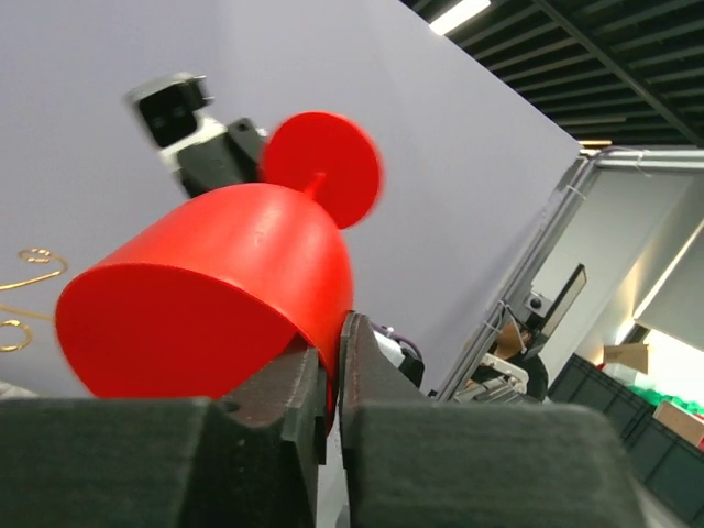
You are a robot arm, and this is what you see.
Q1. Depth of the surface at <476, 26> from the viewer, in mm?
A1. about 3027 mm

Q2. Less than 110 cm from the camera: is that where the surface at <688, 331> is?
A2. no

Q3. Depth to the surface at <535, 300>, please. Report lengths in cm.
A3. about 90.3 cm

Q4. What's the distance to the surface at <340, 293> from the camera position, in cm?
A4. about 14.3 cm

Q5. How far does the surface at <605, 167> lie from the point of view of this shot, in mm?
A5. about 851 mm

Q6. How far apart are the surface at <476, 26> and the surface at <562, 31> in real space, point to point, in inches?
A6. about 23.5 in

